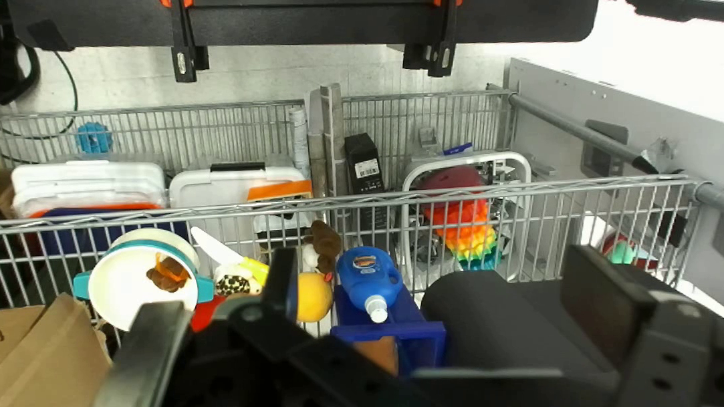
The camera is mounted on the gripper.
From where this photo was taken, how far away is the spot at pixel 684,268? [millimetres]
727 millimetres.
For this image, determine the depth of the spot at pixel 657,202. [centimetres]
72.2 centimetres.
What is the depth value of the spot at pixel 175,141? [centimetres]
120.9 centimetres.
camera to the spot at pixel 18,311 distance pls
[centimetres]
60.8 centimetres.
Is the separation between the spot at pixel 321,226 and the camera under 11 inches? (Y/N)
N.
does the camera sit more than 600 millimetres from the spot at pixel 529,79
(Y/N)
Y.
